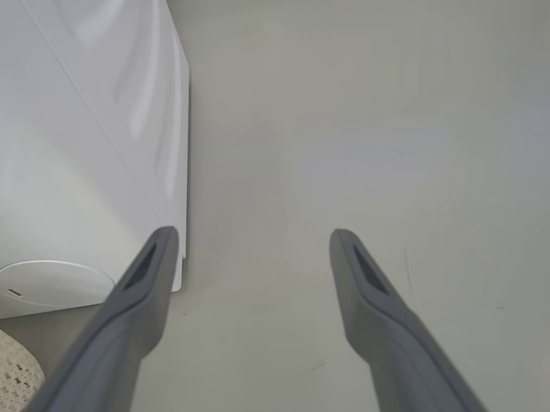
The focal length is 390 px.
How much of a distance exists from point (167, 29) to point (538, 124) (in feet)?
1.59

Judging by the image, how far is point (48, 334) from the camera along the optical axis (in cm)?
40.3

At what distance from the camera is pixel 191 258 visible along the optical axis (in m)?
0.44

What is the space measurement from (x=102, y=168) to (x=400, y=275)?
0.29m

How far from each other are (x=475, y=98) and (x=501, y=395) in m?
0.35

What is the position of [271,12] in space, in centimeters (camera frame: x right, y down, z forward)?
(-0.7, -37.3, 72.2)

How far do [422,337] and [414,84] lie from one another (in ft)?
1.76

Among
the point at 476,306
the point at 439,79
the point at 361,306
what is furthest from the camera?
the point at 439,79

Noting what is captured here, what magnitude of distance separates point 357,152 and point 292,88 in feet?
0.53

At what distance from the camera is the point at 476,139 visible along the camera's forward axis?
477 mm

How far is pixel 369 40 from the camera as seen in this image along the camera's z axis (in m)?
0.62

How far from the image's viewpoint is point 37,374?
360mm

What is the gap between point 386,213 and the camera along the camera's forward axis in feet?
1.44

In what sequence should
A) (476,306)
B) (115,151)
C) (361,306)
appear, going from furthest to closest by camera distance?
(476,306) → (115,151) → (361,306)

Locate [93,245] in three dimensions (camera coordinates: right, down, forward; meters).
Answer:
(-0.146, 0.033, 0.303)

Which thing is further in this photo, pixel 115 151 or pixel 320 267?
pixel 320 267

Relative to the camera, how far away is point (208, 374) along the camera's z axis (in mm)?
366

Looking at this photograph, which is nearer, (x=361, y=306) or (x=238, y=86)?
(x=361, y=306)

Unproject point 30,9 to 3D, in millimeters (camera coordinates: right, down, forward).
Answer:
(-131, -105, 188)

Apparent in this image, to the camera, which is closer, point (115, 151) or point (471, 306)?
point (115, 151)

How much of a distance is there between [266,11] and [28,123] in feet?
2.09

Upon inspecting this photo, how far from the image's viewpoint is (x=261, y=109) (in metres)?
0.57

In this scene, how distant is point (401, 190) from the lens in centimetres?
45.1
